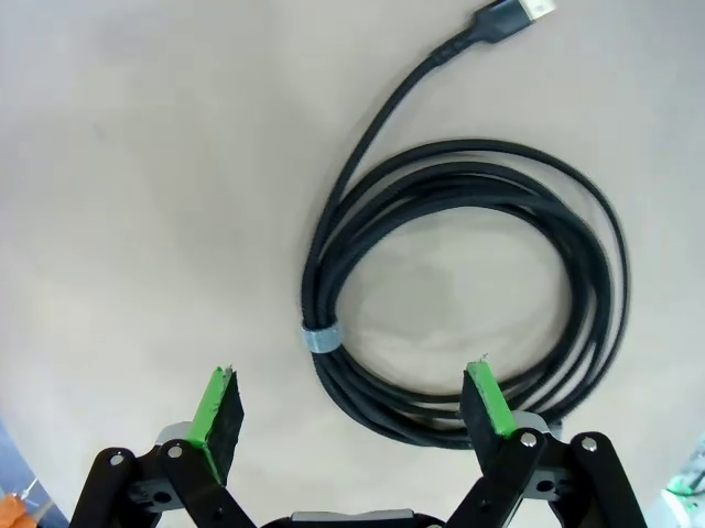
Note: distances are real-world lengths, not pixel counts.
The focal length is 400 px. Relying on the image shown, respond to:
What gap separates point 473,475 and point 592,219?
0.534 ft

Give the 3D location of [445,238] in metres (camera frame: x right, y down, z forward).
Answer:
(0.038, -0.013, 0.157)

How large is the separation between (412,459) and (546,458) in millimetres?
133

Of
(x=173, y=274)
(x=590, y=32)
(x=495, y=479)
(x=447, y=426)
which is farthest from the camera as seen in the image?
(x=447, y=426)

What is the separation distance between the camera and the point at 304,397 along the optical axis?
192mm

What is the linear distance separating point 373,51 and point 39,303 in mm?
219

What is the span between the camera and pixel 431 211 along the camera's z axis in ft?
0.472

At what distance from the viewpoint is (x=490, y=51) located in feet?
0.420

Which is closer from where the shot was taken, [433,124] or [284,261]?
[433,124]

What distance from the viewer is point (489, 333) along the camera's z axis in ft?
0.570

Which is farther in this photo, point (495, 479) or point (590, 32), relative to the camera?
point (590, 32)

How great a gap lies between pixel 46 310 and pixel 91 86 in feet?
0.424

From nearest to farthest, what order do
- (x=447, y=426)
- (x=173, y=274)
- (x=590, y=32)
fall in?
(x=590, y=32) → (x=173, y=274) → (x=447, y=426)

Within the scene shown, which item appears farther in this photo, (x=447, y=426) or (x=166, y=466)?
(x=447, y=426)

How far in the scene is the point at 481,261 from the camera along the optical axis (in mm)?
160

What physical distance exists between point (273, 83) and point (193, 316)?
11.0 centimetres

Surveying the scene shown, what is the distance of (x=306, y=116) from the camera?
0.464 feet

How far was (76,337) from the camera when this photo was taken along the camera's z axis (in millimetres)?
188

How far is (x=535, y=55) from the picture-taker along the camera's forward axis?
12.7 cm

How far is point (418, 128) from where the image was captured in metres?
0.141

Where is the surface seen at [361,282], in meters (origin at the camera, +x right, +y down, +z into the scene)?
(0.004, 0.005, 0.166)

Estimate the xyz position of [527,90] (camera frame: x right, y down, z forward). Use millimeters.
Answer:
(68, -69, 133)

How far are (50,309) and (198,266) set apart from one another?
4.28 inches
